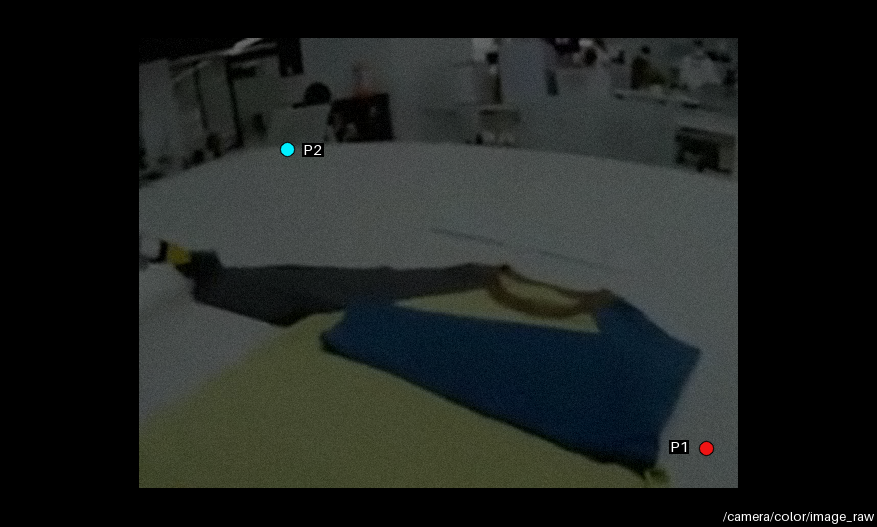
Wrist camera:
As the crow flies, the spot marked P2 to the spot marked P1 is 165.1 cm.
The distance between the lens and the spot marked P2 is 158.1 cm.
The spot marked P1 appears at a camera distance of 23.6 cm.
